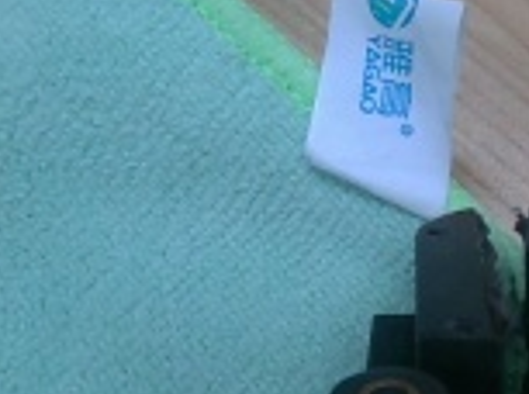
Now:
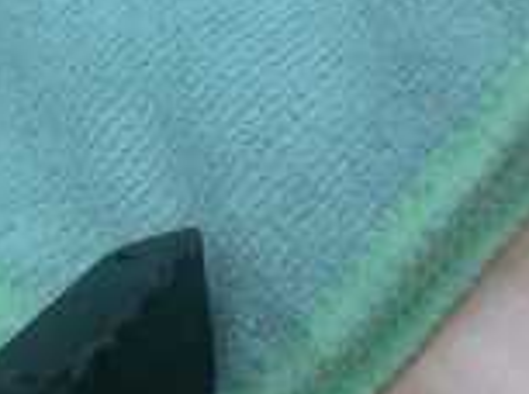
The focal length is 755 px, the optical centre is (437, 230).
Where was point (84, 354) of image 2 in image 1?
on the gripper
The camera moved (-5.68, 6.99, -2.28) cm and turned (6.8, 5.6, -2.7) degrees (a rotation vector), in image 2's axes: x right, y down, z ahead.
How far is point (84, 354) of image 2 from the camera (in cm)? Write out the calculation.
Match in image 1: it moves with the camera, so can't triangulate
Estimated depth: about 6.3 cm
